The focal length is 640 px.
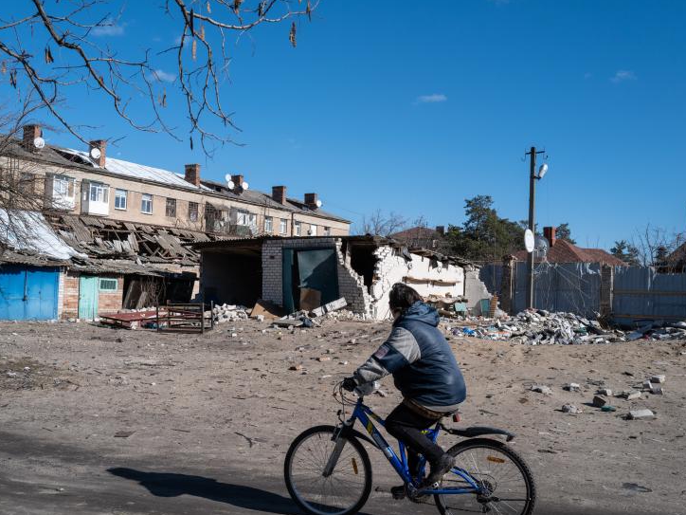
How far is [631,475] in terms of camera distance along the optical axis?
5.92 m

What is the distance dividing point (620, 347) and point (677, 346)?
3.54 feet

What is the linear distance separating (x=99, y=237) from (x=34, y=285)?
962 cm

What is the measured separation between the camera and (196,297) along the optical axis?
30388 millimetres

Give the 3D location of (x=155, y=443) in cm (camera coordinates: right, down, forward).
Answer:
(-198, 196, 659)

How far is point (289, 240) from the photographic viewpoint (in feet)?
79.1

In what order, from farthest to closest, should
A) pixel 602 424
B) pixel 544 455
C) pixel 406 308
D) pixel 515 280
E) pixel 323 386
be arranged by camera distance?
pixel 515 280 > pixel 323 386 > pixel 602 424 > pixel 544 455 > pixel 406 308

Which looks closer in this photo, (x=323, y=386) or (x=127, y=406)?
(x=127, y=406)

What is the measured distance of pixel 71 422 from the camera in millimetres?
7420

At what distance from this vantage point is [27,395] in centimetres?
894

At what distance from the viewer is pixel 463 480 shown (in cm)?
419

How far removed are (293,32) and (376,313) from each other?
62.1 feet

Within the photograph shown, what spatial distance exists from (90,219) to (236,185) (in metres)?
19.1

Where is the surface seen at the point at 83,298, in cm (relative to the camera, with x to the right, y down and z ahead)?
(-1126, 177, 2707)

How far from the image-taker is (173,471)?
5.47 meters

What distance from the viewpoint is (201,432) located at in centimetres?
719

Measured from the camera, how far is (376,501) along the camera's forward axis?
4.85 metres

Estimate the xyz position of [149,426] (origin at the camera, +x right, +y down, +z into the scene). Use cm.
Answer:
(-230, 200, 741)

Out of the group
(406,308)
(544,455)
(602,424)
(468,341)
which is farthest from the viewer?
(468,341)

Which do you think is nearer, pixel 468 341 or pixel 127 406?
pixel 127 406

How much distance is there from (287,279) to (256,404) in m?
15.3

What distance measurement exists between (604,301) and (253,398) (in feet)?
60.9
